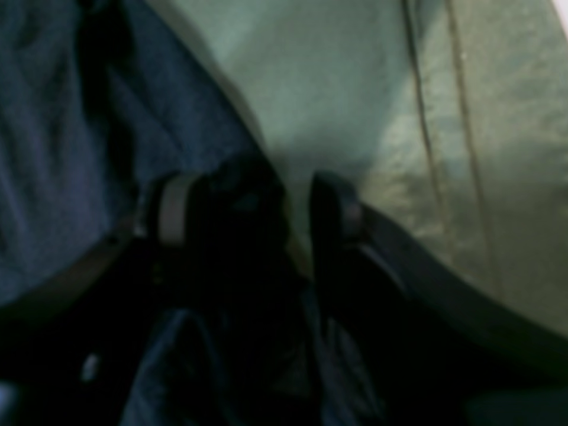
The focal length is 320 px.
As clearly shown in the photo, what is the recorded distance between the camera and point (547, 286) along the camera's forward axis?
0.111 meters

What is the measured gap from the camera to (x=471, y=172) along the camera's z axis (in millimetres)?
115

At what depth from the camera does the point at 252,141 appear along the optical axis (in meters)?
0.118

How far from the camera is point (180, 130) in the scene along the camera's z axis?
121 mm

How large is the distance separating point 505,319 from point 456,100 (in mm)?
84

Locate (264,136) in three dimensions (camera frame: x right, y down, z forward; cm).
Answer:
(-0.8, -2.9, 12.2)

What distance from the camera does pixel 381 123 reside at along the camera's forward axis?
12.1 cm

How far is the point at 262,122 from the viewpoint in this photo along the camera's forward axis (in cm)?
12.6

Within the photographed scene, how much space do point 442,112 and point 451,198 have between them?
1.19 inches

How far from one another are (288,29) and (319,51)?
0.016m

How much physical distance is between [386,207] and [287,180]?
3.7 cm

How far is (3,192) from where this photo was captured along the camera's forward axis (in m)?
0.133

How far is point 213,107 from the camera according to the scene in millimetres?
119

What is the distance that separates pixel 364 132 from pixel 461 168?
0.113ft

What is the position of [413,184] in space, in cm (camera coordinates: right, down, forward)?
(4.5, -1.0, 11.9)

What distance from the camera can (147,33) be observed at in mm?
127

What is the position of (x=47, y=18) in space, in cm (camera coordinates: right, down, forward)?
(-10.5, -8.6, 13.4)

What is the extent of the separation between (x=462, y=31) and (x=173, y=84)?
4.16 inches
